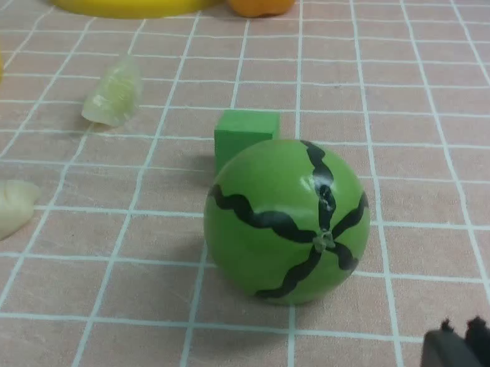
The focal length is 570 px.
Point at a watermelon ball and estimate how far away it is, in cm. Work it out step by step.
Location: (286, 208)
Edges: (204, 217), (369, 226)
Size in pixels = √((369 - 204)² + (226 - 217)²) = 165 px
Actual size ≈ 7.4 cm
Depth = focal length · actual size / size in pixels = 570 · 7.4 / 165 = 25.6 cm
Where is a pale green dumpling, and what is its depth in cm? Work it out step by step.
Location: (114, 98)
Edges: (100, 81), (137, 108)
Size in pixels = √((137 - 100)² + (108 - 81)²) = 46 px
Actual size ≈ 3.5 cm
Depth = focal length · actual size / size in pixels = 570 · 3.5 / 46 = 43.4 cm
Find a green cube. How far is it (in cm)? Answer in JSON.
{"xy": [247, 127], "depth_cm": 33.1}
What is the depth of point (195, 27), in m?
0.522
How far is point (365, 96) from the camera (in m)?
0.425
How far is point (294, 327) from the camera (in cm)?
27.5
